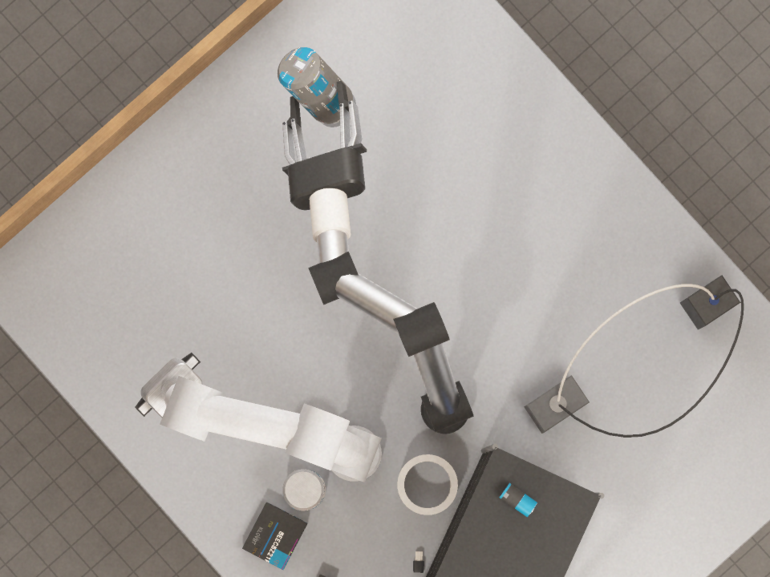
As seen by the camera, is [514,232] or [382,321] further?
[514,232]

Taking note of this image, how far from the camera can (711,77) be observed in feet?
16.827

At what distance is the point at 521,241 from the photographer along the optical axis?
4.355m

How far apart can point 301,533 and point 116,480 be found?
0.869 meters

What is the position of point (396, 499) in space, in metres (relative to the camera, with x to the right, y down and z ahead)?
(0.019, 0.345, 4.324)

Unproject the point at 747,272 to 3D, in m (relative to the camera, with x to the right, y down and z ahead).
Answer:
(0.698, -0.030, 5.101)

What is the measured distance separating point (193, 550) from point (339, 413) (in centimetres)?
83.9

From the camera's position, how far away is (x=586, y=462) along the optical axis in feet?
14.199

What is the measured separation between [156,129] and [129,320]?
31.9 cm

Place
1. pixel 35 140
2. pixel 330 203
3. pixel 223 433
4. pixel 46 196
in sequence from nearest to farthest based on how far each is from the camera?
pixel 223 433
pixel 330 203
pixel 46 196
pixel 35 140

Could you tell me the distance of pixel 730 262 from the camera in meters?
4.352

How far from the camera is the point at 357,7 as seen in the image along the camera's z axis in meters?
4.384

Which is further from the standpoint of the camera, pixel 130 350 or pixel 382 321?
pixel 130 350

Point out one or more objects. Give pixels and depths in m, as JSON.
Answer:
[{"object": "box", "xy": [274, 535], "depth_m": 4.292}, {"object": "can", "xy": [304, 490], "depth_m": 4.204}]

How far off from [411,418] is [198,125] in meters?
0.599

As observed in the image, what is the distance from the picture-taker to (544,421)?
4263 mm

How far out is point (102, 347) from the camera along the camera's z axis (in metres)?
4.344

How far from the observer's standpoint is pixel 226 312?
14.263 feet
